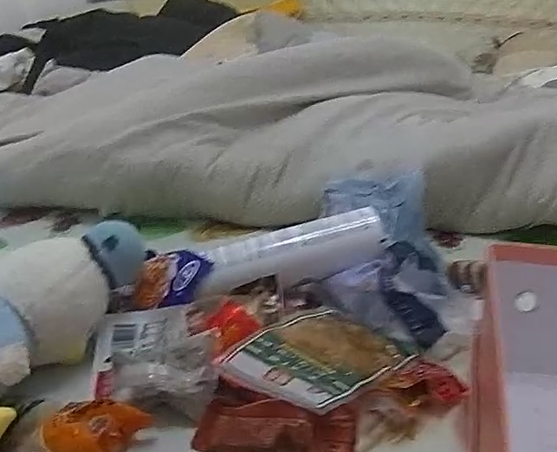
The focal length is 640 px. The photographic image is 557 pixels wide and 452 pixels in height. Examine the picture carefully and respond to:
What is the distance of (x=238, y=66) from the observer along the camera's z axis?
91.2 cm

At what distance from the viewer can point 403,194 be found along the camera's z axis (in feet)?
2.317

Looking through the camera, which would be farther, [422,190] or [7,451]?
[422,190]

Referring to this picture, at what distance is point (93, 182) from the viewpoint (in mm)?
838

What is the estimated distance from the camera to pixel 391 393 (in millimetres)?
487

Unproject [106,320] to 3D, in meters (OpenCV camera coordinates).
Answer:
(-0.163, 0.088, 0.590)

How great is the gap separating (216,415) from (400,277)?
236 millimetres

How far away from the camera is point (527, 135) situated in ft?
2.543

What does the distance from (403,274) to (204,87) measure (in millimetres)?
429

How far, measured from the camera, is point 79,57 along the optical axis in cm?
156.3

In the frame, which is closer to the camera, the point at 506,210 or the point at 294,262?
the point at 294,262

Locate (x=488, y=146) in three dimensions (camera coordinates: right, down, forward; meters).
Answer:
(0.260, -0.103, 0.767)

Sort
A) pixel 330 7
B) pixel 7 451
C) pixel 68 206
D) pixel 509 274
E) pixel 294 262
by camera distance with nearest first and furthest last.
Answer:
pixel 7 451 < pixel 509 274 < pixel 294 262 < pixel 68 206 < pixel 330 7

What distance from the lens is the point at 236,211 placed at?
0.813 m

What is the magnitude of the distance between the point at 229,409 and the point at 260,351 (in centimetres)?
6.7

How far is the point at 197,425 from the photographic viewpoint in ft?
1.572

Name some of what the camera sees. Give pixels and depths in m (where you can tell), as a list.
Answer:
- green-and-white flat pack [314,351]: 0.503 m
- grey duvet [366,135]: 0.807 m
- open pink box [489,413]
- white tube [298,247]: 0.623 m
- orange packet [91,435]: 0.403 m

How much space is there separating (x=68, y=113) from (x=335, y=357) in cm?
71.7
